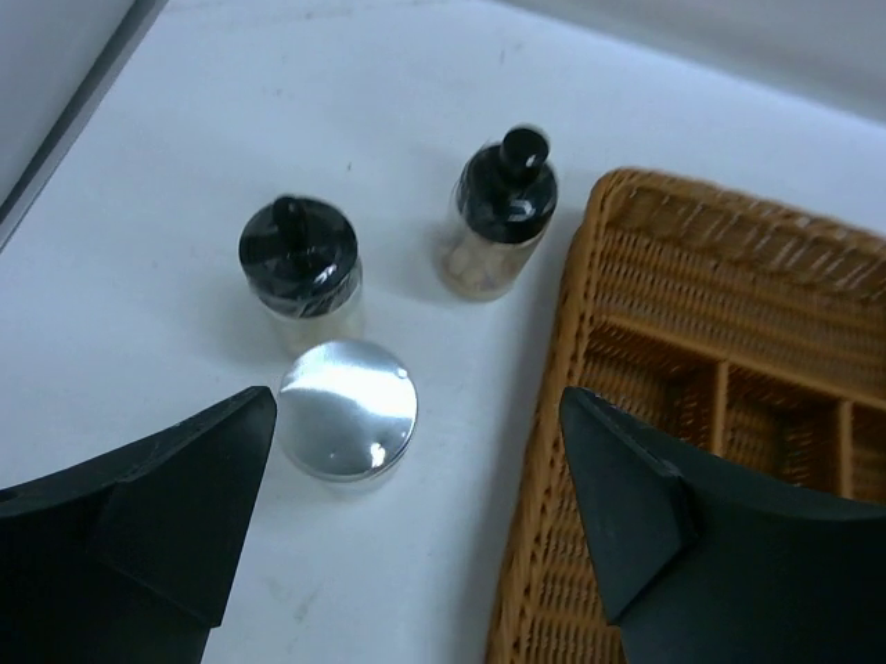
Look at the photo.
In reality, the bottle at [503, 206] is 5.9 centimeters wide.
